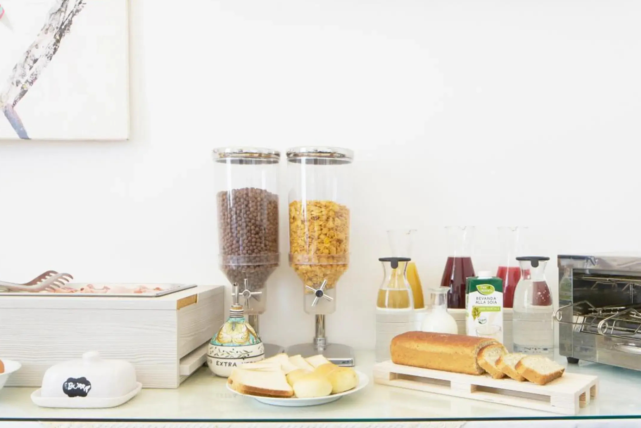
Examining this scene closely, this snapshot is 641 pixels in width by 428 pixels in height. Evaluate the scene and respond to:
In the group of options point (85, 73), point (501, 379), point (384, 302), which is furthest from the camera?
point (85, 73)

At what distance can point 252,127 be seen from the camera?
1.51 metres

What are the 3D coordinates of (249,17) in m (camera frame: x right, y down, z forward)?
(-0.18, -0.51, 1.52)

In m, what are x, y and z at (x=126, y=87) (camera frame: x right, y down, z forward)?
(-0.49, -0.32, 1.50)

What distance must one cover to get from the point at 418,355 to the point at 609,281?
45cm

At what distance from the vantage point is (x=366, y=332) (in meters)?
1.47

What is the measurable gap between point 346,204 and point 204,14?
0.64m

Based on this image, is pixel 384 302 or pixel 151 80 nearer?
pixel 384 302

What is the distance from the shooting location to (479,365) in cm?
100

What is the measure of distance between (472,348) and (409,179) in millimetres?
570

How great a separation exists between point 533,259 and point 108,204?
1.07 meters

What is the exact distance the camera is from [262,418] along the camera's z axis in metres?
0.91

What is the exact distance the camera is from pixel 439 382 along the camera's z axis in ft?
3.49

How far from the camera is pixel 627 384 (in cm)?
103

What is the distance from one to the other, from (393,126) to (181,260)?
66cm

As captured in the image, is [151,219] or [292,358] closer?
[292,358]

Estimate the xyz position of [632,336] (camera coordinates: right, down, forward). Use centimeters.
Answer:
(62, 24, 107)

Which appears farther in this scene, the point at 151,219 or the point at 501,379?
the point at 151,219

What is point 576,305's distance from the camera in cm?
117

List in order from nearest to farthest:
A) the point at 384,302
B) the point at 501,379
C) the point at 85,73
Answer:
the point at 501,379 < the point at 384,302 < the point at 85,73

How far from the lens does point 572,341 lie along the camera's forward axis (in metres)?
1.15

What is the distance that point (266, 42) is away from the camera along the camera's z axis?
1515 millimetres

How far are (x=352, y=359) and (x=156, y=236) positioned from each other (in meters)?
0.63
